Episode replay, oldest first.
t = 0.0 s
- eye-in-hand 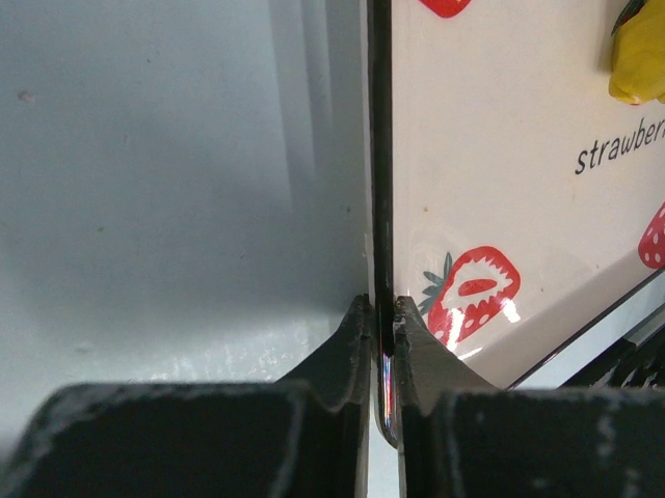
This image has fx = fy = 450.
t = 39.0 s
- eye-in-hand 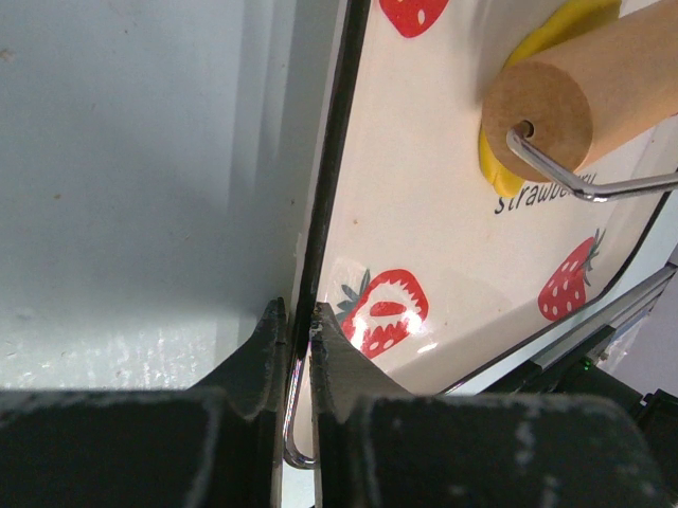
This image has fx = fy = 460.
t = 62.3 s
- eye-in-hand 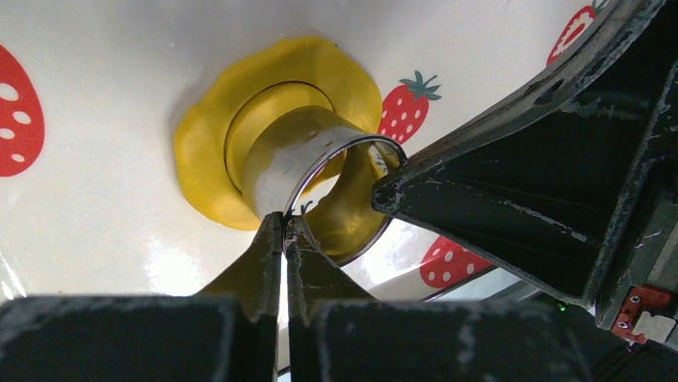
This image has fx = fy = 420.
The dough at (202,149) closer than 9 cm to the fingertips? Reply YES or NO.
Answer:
YES
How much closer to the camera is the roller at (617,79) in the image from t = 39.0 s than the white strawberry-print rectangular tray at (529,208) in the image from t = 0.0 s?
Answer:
6.3 cm
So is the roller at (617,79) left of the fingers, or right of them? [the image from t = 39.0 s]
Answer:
right
